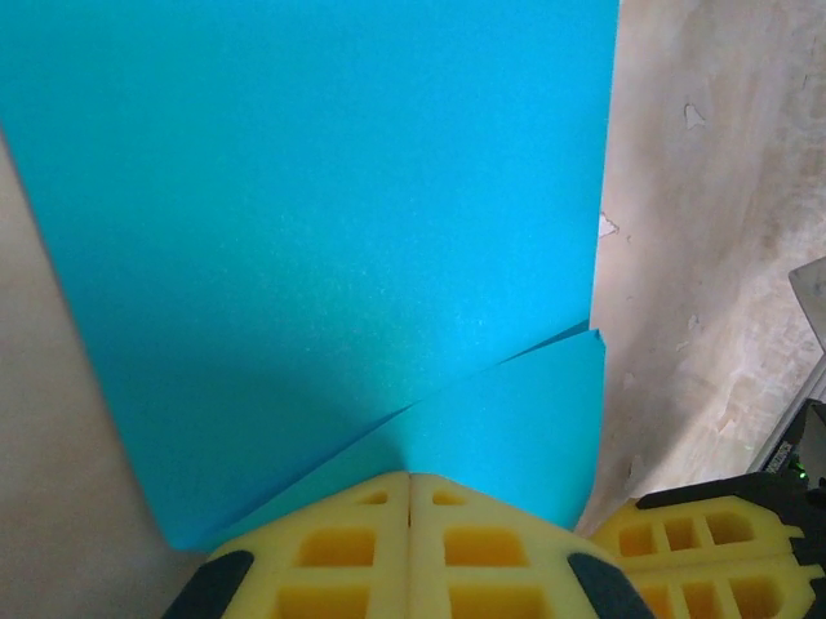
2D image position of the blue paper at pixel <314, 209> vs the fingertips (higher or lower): higher
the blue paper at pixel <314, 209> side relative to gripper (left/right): left
